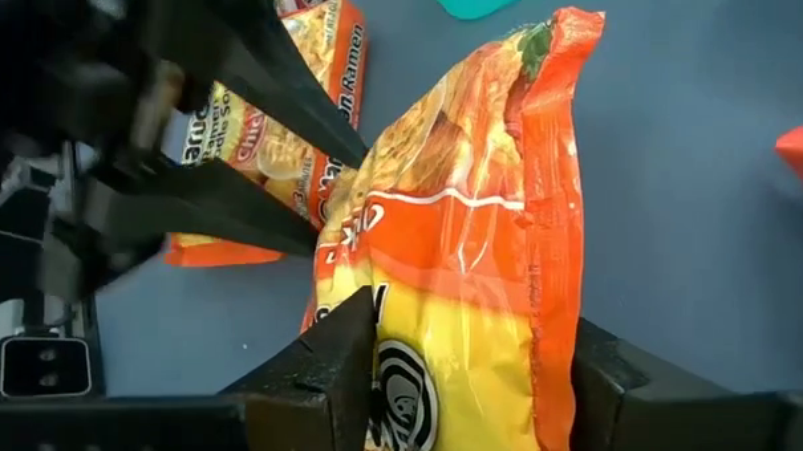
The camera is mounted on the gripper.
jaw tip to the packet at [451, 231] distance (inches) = 1
